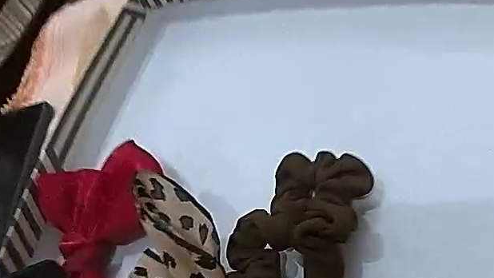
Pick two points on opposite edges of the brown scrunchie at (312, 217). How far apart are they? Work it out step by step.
Actual size: about 4.0 cm
Edges: (245, 215), (343, 243)
Size in the image = sqrt((343 - 245)^2 + (243 - 215)^2) = 102 px
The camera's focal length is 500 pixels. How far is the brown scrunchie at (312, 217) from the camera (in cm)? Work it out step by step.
Depth = focal length * actual size / size in the image = 500 * 4.0 / 102 = 19.6 cm
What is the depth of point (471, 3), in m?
0.240
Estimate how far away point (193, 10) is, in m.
0.301
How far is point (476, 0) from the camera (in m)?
0.238
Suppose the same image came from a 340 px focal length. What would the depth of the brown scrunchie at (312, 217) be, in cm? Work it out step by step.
Depth = focal length * actual size / size in the image = 340 * 4.0 / 102 = 13.3 cm
